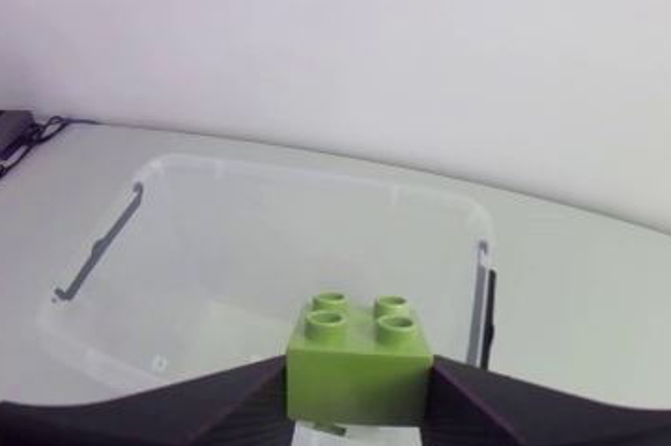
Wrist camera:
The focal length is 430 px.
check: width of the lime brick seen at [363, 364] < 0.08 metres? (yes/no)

yes

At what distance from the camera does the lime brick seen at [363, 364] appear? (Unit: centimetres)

~9 centimetres

